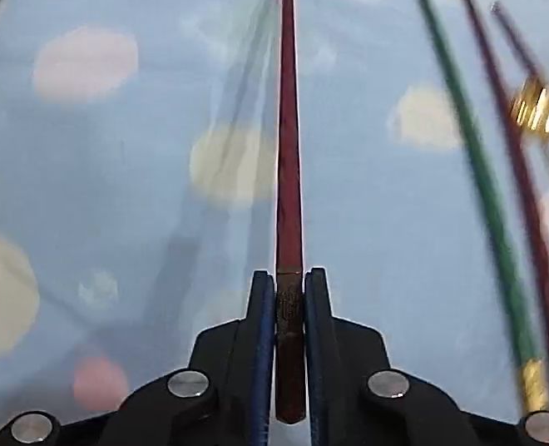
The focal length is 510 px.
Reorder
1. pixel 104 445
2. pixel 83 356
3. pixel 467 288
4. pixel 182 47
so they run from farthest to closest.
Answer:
1. pixel 182 47
2. pixel 467 288
3. pixel 83 356
4. pixel 104 445

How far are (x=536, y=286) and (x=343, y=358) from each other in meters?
0.139

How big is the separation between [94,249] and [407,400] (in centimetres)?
13.7

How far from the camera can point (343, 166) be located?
7.90 inches

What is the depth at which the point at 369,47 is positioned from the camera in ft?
0.738

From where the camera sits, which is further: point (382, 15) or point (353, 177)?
point (382, 15)

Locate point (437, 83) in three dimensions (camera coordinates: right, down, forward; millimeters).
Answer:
(76, -63, 221)

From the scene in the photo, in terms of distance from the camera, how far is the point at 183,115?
0.202 m

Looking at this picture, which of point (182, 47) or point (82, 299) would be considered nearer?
point (82, 299)

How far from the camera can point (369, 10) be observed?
0.234 metres

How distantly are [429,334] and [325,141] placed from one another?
86mm

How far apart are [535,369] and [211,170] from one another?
0.147m

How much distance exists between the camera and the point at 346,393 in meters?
0.079

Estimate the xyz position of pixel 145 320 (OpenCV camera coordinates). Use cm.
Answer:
(-4.4, 3.5, 17.2)

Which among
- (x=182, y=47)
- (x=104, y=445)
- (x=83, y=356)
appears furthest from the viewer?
(x=182, y=47)

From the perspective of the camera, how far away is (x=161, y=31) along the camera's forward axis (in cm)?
21.7

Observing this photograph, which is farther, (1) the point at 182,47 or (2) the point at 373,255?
(1) the point at 182,47

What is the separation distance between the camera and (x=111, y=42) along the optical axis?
0.697ft

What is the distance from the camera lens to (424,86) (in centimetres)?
22.0

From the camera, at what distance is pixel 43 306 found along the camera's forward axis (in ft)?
0.554

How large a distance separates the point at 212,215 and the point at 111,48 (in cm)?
9.3

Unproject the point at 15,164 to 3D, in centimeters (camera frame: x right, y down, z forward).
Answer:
(-10.5, -2.1, 18.7)
